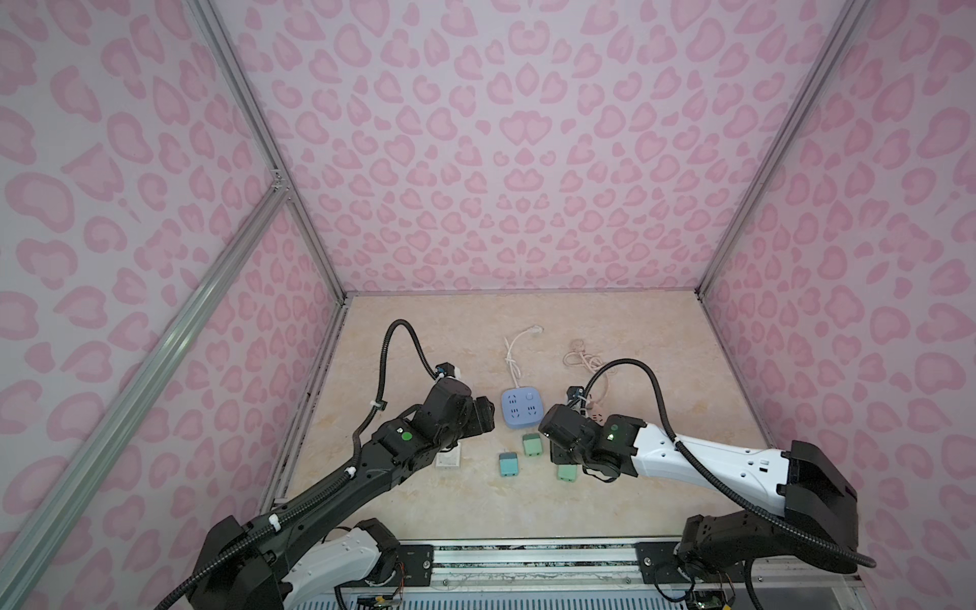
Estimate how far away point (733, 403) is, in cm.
97.9
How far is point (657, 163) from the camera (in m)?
0.948
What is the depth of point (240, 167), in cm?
81.9
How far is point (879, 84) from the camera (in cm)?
68.4
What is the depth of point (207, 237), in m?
0.740
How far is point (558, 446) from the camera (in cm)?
63.2
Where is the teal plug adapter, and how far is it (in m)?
(509, 463), 0.862 m
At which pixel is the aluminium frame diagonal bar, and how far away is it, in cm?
(116, 417), 53.2 cm
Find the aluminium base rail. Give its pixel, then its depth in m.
(568, 570), 0.754 m
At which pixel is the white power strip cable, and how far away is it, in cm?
(535, 329), 111.2 cm
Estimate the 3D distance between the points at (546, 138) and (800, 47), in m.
0.527
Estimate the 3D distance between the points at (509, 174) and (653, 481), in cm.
77.2
